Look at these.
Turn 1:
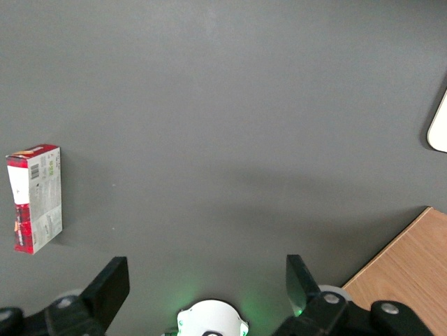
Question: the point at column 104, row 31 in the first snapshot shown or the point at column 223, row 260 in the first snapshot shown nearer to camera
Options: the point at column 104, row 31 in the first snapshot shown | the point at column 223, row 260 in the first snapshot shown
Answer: the point at column 104, row 31 in the first snapshot shown

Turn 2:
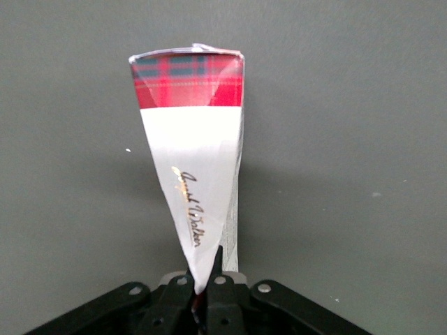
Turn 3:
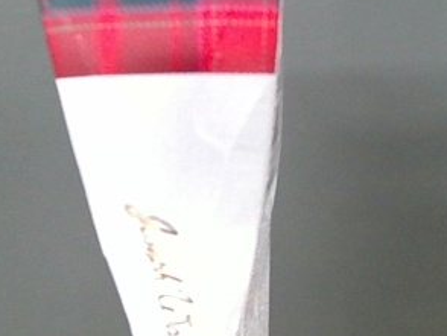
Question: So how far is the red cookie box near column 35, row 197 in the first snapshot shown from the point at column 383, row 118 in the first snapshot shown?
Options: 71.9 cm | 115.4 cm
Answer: 71.9 cm

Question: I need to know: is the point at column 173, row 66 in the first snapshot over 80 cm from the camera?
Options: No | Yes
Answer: No

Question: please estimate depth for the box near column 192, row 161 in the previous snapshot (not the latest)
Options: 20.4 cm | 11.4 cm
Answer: 11.4 cm

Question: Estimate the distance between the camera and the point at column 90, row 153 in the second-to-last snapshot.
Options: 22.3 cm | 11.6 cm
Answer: 22.3 cm

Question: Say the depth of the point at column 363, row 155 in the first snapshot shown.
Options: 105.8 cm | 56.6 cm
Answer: 56.6 cm

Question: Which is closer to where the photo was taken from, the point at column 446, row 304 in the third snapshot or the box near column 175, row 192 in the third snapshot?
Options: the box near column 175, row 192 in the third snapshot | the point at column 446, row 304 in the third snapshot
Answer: the box near column 175, row 192 in the third snapshot

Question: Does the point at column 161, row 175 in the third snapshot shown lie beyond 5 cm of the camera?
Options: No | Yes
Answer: Yes

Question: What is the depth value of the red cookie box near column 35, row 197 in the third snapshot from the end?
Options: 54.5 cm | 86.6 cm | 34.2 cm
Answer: 54.5 cm

